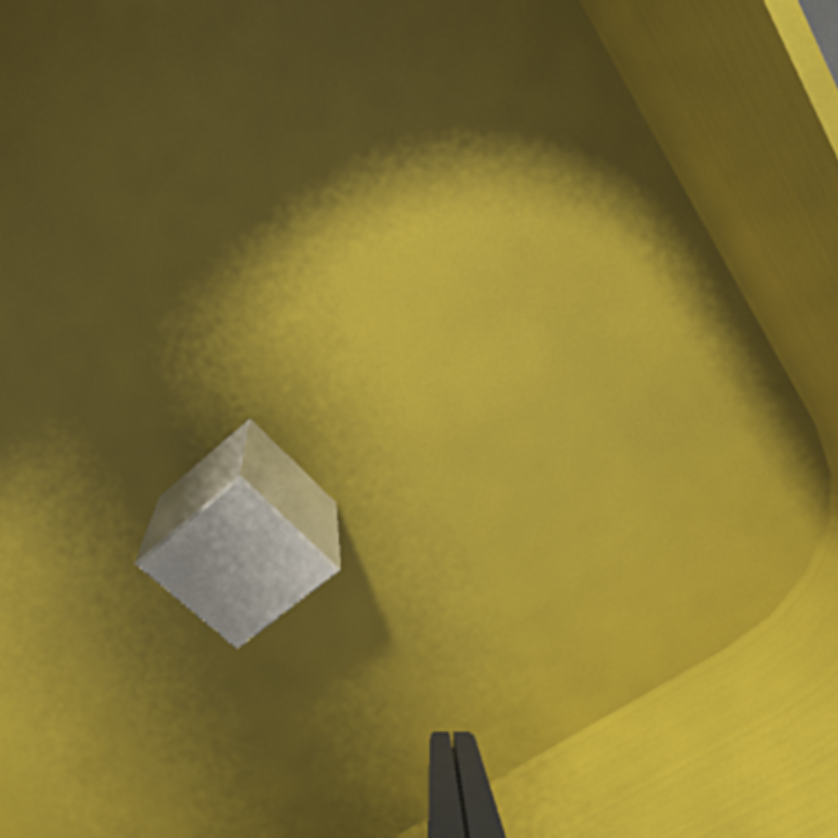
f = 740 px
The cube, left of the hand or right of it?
Left.
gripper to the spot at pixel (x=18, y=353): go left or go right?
Left.
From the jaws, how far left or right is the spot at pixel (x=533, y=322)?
3.1 cm to the right.
